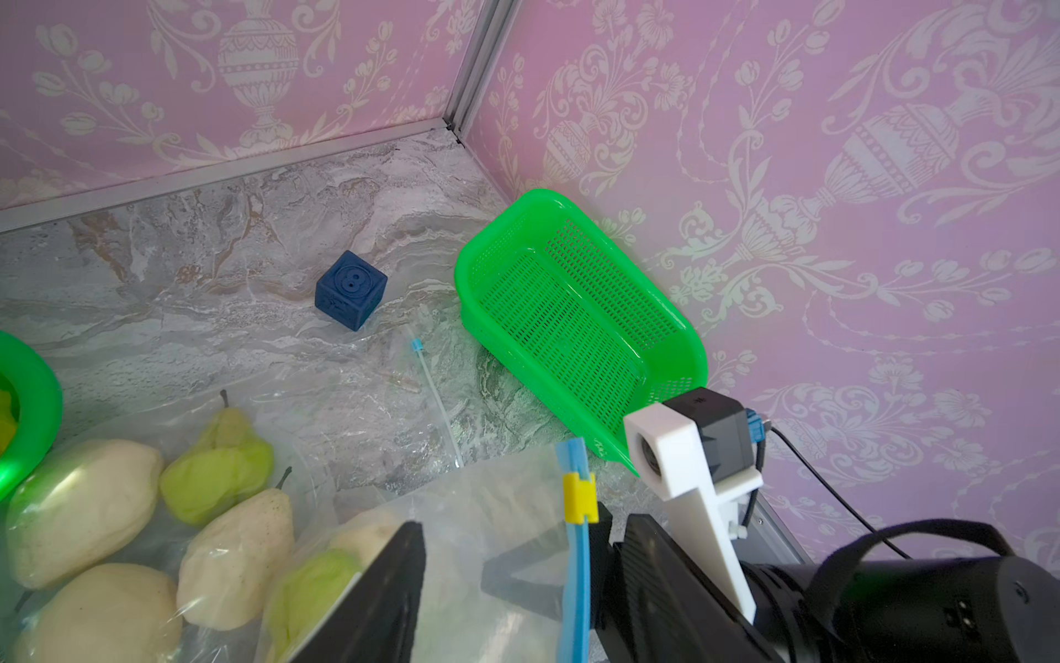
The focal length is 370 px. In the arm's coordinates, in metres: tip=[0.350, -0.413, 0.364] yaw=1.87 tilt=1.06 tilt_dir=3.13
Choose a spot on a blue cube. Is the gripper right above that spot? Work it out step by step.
Blue cube: pixel (351, 286)
Going straight down, the gripper lands at: (355, 544)
Gap right in the image ≈ -0.058 m
Gap up in the image ≈ 0.233 m
Image right, in the arm's axes = (cos(yaw), sin(yaw)) = (cos(1.87), sin(1.87)) = (-0.295, 0.956)
Image up, in the arm's axes = (-sin(yaw), cos(yaw)) = (-0.956, -0.295)
Move = gap right * image right + gap up * image up = -0.058 * (-0.295, 0.956) + 0.233 * (-0.956, -0.295) = (-0.206, -0.124) m
Goal = tip + move = (0.350, -0.413) + (-0.206, -0.124) = (0.144, -0.537) m
Length of the move = sqrt((-0.206)^2 + (-0.124)^2) = 0.240 m
Lined up (within 0.02 m)? 0.240 >= 0.02, so no
